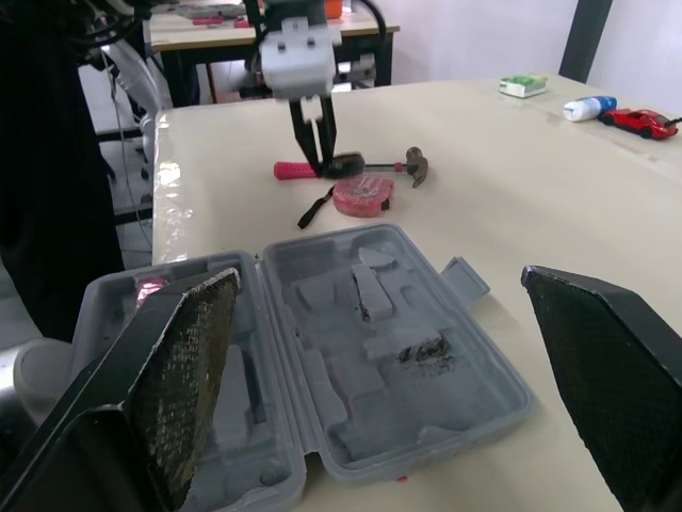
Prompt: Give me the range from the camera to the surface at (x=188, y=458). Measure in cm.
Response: 7.0 cm

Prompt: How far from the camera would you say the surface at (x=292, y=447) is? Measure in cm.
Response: 20.7 cm

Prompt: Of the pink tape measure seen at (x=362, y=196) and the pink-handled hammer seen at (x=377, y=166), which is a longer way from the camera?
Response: The pink-handled hammer

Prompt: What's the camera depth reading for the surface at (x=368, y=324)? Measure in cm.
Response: 28.3 cm

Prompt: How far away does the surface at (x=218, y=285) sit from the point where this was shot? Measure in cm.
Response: 8.7 cm

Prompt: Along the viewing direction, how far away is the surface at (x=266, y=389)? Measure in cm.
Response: 23.6 cm

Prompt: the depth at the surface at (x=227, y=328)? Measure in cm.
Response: 9.2 cm

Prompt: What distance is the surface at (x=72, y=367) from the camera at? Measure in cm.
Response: 24.0 cm

